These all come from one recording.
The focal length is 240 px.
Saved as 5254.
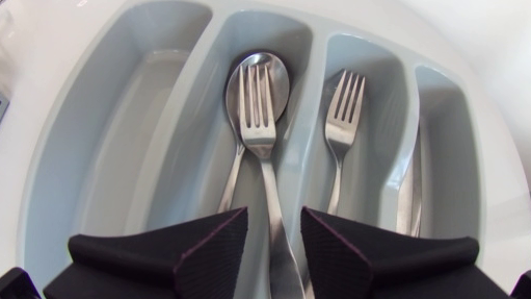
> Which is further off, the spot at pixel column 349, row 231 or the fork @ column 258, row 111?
That would be the fork @ column 258, row 111.
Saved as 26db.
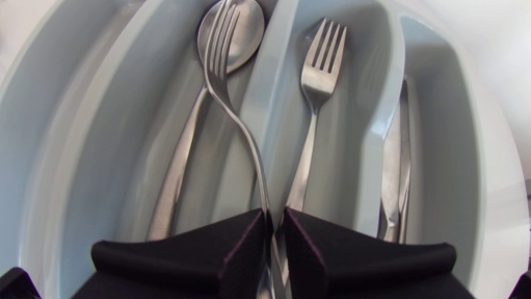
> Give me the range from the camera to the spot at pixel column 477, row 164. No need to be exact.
Approximately 11 centimeters.
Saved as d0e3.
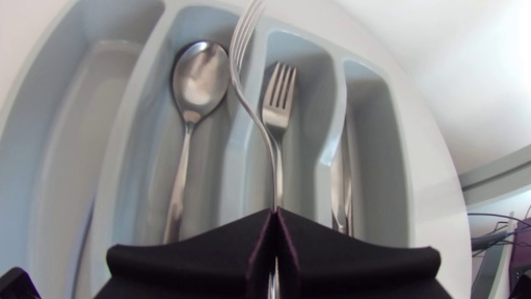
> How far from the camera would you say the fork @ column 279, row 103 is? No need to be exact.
I'd estimate 19 centimeters.
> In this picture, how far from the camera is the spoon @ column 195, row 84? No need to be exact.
Roughly 16 centimeters.
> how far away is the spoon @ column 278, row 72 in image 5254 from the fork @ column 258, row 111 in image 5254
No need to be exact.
Roughly 3 centimeters in a straight line.
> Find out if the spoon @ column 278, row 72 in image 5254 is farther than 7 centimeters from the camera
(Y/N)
Y
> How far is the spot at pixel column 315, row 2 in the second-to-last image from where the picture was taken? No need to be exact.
14 centimeters.
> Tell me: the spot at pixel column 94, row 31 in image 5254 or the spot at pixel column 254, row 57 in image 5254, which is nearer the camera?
The spot at pixel column 254, row 57 in image 5254.
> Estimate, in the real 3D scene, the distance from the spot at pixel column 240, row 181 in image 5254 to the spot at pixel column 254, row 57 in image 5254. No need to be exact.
My estimate is 9 centimeters.
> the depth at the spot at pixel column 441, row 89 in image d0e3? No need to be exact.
I'd say 41 centimeters.
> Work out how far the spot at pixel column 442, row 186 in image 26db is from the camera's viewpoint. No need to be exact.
Around 14 centimeters.
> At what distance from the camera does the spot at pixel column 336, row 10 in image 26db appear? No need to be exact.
The camera is 14 centimeters from the spot at pixel column 336, row 10 in image 26db.
